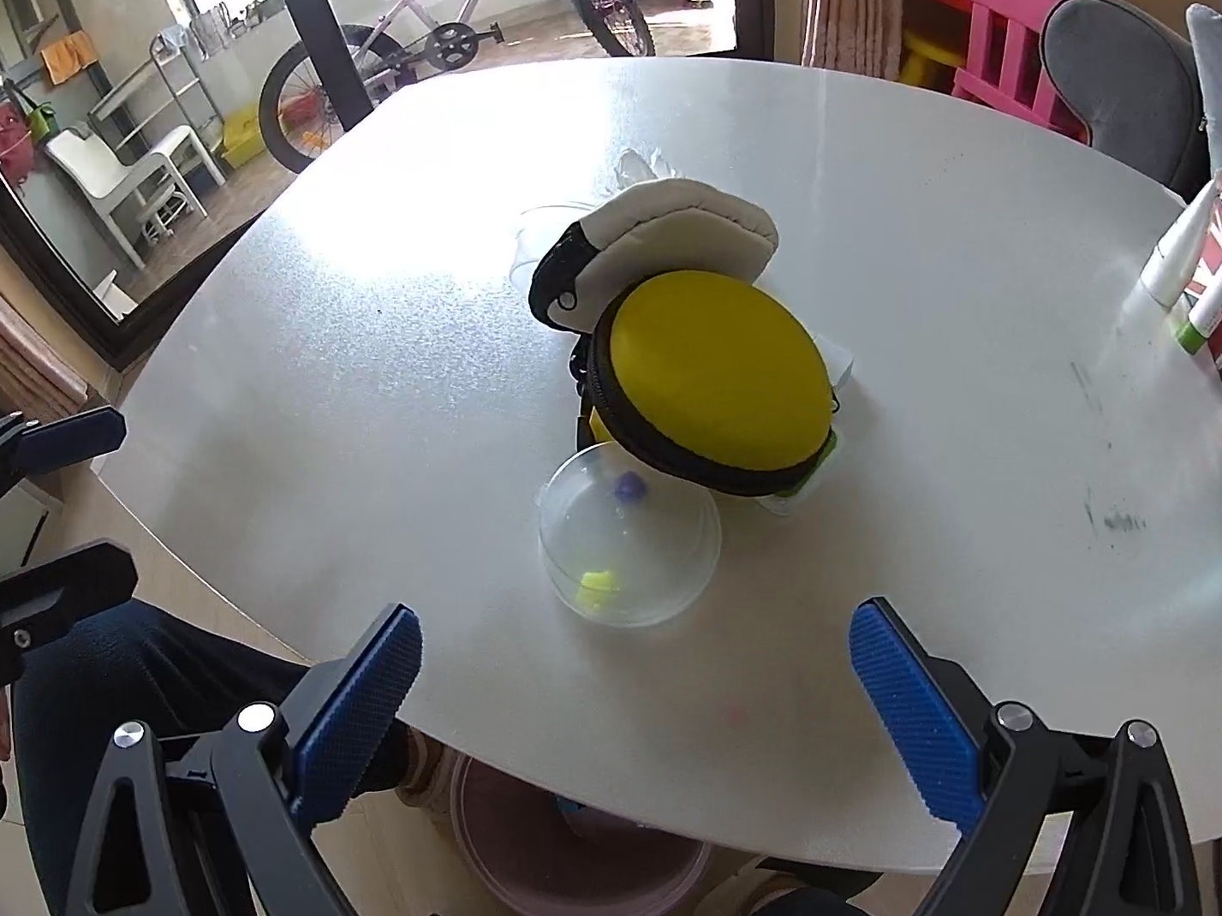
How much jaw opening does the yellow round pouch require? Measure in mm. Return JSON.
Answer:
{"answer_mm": 74}
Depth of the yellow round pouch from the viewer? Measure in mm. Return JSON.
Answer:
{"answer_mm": 139}
